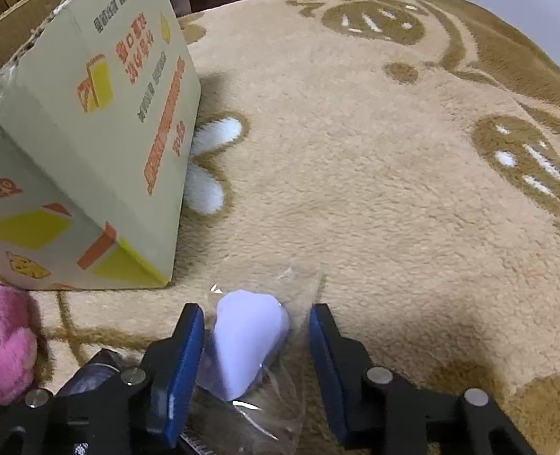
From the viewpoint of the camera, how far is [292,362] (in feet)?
0.39

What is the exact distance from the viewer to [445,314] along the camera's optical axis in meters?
0.12

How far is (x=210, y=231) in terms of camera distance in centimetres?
15.2

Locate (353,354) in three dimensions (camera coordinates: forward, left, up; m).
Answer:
(0.088, -0.021, -0.036)

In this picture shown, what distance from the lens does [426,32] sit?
23.0cm

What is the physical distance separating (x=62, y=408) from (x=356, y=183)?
145 millimetres

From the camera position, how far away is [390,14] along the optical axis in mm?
247

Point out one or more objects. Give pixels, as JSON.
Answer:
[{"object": "clear bag", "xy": [247, 345]}]

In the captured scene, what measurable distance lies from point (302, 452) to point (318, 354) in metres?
0.04

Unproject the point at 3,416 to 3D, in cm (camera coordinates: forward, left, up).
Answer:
(4.9, 6.6, -4.6)

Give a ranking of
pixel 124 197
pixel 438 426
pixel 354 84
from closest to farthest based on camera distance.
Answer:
pixel 438 426 < pixel 124 197 < pixel 354 84

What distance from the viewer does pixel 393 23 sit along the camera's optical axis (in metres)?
0.24

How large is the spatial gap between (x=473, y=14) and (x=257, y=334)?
0.43 metres

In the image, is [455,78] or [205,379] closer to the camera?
[205,379]

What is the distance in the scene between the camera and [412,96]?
0.595 feet

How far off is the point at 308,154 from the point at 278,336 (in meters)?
0.09

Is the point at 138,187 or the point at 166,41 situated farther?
the point at 166,41

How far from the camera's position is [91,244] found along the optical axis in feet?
0.33
